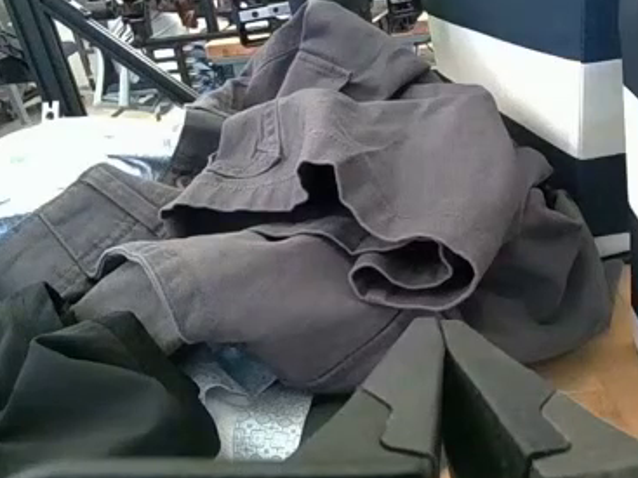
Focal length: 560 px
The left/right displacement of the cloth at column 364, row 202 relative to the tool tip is 0.021 m left.
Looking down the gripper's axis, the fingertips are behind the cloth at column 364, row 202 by 0.169 m.
